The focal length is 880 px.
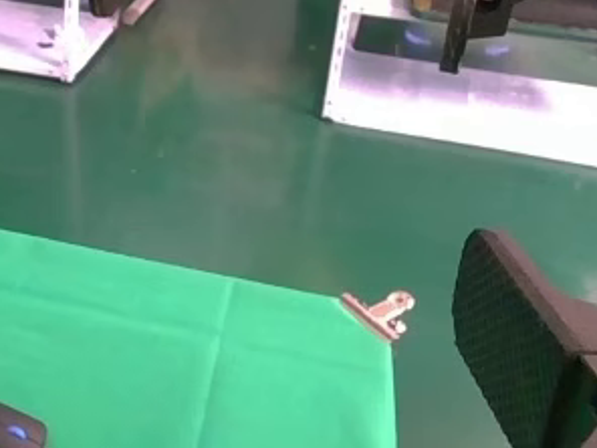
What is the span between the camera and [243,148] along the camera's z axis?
2041 millimetres

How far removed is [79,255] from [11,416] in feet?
0.814

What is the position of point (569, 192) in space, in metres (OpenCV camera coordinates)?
(0.570, -0.069, 2.032)

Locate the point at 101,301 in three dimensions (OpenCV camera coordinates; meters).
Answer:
(-0.192, 0.076, 0.837)

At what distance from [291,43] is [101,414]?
196.4 cm

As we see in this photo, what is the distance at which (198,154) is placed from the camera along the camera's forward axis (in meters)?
1.992

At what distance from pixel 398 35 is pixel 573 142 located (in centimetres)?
65.1

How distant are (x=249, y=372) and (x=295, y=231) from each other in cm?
101.4

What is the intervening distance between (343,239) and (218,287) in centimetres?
93.6

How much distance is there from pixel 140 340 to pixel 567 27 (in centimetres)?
142.0

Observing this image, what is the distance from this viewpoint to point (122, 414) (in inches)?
28.67

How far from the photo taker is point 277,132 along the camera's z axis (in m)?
2.134

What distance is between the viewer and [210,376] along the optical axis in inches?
30.83

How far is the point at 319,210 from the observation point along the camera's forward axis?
1.873m

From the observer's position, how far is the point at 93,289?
0.849 meters

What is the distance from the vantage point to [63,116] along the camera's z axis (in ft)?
6.734

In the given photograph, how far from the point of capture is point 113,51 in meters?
2.384

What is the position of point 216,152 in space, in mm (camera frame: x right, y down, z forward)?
(-192, -164, 2014)
